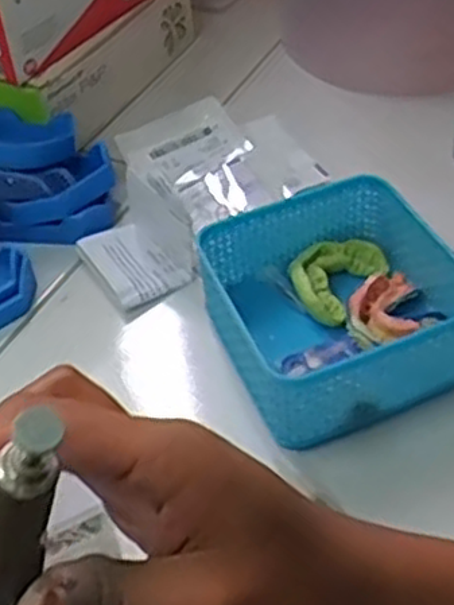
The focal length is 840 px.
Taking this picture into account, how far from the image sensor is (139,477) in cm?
25.5

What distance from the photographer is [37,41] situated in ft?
1.924

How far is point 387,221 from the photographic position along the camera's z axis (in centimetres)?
53.3

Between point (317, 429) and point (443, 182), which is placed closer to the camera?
point (317, 429)

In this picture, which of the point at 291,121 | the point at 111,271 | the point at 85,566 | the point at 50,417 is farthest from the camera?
the point at 291,121

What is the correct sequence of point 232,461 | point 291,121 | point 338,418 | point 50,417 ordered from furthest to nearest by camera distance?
point 291,121 → point 338,418 → point 232,461 → point 50,417

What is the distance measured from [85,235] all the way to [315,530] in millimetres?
353

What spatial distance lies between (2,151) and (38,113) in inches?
1.94

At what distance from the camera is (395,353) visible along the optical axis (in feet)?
1.457

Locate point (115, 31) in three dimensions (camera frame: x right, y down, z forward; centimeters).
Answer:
(-9.1, -21.8, 65.6)

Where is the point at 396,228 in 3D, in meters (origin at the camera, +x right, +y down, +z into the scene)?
(0.107, -0.047, 0.527)

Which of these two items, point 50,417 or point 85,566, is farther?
point 85,566

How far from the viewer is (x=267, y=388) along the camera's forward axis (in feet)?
1.477

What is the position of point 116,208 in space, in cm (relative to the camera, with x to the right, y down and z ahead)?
(-8.1, -6.9, 61.5)

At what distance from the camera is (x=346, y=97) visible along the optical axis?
71.4cm

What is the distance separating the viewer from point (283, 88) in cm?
74.8

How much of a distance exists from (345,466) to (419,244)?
5.44 inches

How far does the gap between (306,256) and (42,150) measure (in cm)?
20.8

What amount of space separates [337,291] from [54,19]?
0.915 ft

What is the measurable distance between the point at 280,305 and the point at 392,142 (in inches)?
8.21

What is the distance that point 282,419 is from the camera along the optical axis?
1.500 feet

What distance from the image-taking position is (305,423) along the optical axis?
1.497 feet

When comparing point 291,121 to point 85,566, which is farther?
point 291,121
